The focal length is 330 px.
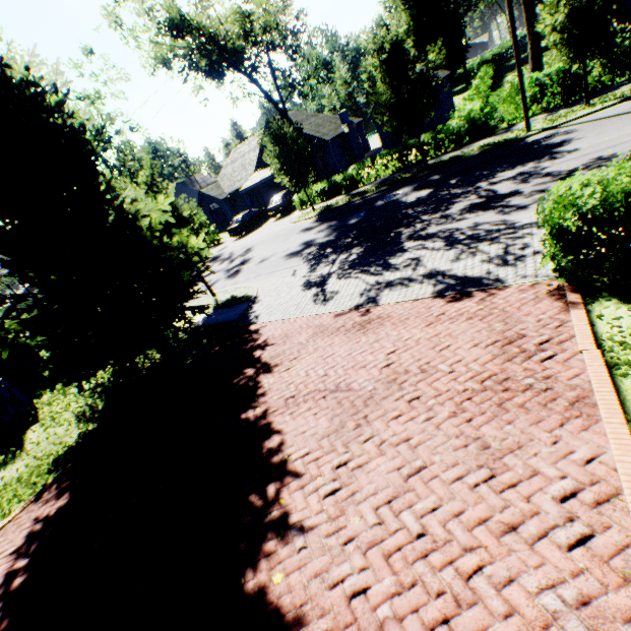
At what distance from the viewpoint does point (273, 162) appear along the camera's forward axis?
71.7ft

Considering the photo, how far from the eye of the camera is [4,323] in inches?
296

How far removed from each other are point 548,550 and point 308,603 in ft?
7.41

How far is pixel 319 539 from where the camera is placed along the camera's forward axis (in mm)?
3738

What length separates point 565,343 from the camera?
4904 mm

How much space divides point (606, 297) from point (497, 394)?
115 inches

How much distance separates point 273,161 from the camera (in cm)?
2091

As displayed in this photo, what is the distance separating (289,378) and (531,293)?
5253 mm

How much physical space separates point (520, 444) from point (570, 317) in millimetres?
2820

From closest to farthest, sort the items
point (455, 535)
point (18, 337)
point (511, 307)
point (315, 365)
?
1. point (455, 535)
2. point (511, 307)
3. point (315, 365)
4. point (18, 337)

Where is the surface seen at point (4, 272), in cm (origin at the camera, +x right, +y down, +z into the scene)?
(-859, -118, 891)

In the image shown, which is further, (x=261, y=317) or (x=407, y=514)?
(x=261, y=317)

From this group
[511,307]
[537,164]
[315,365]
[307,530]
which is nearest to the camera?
[307,530]

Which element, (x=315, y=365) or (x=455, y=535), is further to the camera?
(x=315, y=365)

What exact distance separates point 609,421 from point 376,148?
135 feet

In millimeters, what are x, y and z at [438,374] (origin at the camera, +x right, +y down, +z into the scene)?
(2038, 975, 5415)

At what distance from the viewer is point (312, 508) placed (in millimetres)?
4122

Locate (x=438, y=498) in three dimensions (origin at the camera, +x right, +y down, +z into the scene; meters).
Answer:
(1.36, 2.02, 3.61)

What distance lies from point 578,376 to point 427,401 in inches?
76.6

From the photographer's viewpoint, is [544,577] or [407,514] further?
[407,514]

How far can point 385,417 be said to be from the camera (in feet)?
16.5

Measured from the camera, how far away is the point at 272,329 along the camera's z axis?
10314 millimetres

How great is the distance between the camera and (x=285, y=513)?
4217 mm
